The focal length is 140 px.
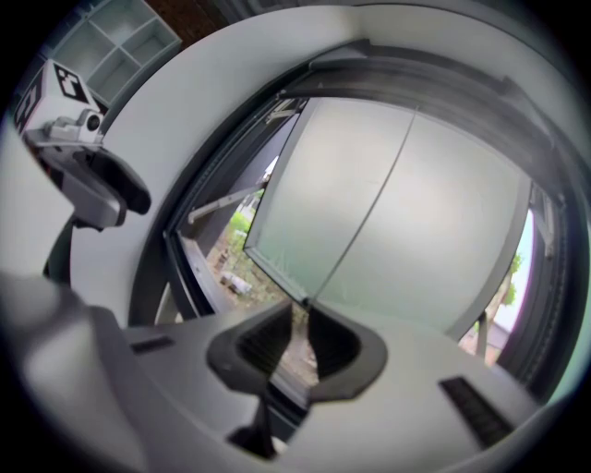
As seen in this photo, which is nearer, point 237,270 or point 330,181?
point 330,181

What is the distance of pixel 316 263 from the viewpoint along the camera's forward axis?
0.455m

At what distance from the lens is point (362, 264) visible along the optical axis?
0.380 m

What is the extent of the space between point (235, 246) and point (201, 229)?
1.774 metres

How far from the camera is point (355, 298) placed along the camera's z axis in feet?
1.266

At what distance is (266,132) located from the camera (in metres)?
0.421

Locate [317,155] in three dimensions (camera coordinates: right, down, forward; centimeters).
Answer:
(6.8, -27.3, 45.6)

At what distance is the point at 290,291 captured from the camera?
46.8 centimetres

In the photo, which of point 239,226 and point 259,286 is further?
point 239,226

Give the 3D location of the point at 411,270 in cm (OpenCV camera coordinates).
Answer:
(30.7, 10.3, 30.9)

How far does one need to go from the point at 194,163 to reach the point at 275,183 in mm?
296

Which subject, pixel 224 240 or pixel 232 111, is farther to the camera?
pixel 224 240

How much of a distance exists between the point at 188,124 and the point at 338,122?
48.0cm

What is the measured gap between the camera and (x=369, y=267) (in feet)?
1.212

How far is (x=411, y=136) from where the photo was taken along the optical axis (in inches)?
11.62

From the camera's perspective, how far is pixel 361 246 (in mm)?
383

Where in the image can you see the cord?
(372, 204)

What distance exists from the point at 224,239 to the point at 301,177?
6.717 feet
